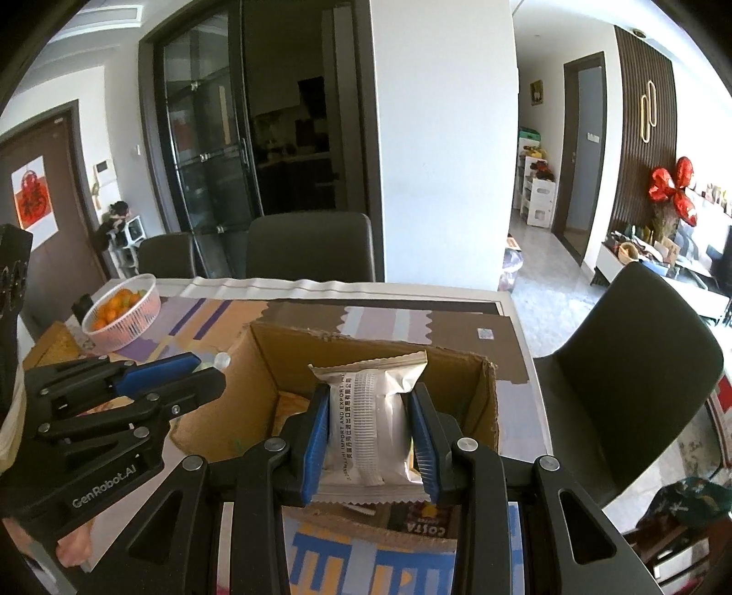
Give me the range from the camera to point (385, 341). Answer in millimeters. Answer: 227
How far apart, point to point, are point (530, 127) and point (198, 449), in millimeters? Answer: 4450
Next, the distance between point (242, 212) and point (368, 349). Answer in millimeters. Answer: 1616
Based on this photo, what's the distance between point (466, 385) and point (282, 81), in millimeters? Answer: 3706
